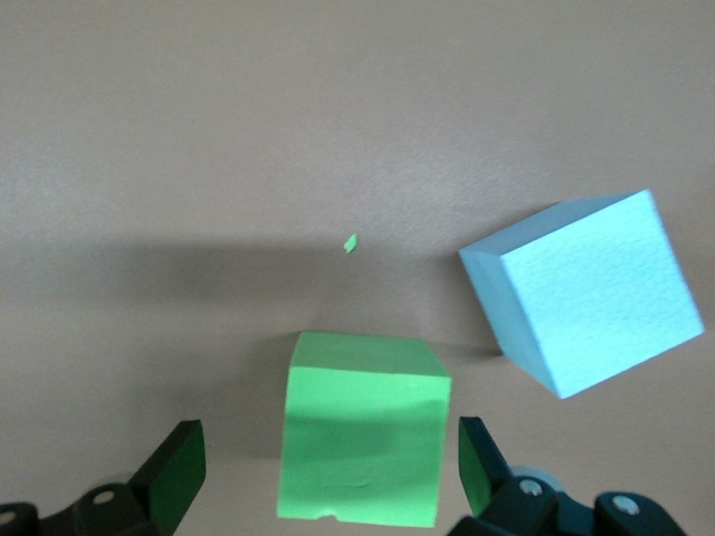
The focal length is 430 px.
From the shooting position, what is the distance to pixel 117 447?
0.697 ft

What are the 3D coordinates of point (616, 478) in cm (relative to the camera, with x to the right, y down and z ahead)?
(13.5, 11.0, 22.6)

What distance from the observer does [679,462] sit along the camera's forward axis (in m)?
0.23

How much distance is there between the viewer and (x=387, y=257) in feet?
0.69

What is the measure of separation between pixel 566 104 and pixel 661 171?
0.195 feet

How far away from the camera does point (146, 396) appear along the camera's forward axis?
0.21 meters

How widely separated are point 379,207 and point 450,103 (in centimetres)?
6.1

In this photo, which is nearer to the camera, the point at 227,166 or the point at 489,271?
the point at 489,271

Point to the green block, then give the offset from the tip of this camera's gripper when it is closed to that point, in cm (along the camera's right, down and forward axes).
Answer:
[364,441], offset (1.2, 0.4, -0.5)

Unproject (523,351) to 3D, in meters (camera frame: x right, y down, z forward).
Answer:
(0.068, 0.034, 0.179)

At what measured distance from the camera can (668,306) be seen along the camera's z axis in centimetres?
15.7

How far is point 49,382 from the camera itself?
209 mm

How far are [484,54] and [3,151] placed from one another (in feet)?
0.76

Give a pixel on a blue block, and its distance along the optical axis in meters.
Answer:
(582, 292), 0.158 meters

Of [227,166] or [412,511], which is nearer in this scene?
[412,511]

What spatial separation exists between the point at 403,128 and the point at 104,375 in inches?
7.43

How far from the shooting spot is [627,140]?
0.698 feet

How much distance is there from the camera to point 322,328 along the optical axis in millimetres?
213

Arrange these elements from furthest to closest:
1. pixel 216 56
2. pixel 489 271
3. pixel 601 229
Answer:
pixel 216 56, pixel 489 271, pixel 601 229
